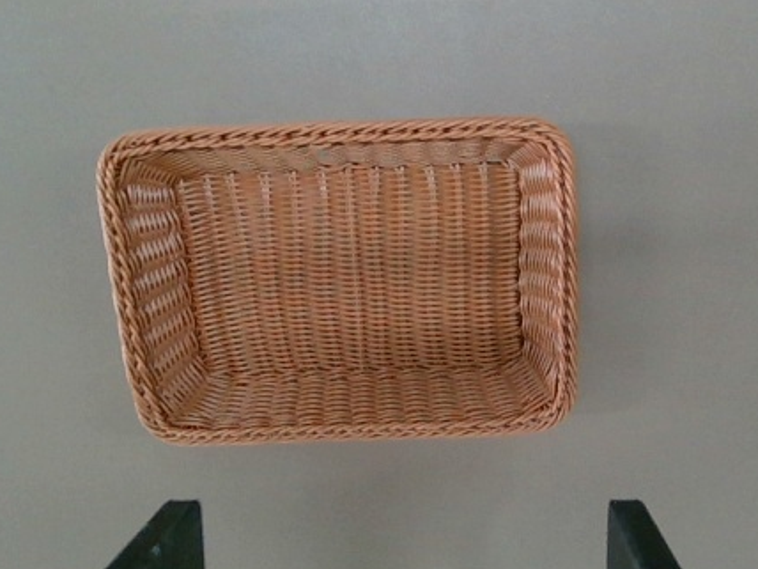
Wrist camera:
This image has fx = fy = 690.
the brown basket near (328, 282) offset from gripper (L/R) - left 90 mm
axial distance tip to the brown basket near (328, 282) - 403 mm
